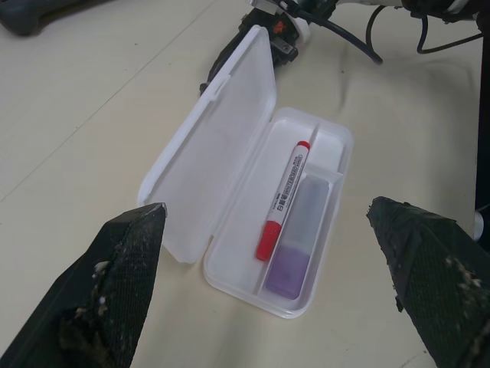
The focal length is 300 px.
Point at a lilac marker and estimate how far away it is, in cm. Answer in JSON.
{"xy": [289, 262], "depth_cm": 23.3}
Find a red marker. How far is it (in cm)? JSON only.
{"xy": [289, 180], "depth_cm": 27.5}
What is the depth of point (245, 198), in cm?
27.3
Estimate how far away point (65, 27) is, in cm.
38.4
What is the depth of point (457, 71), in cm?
39.1
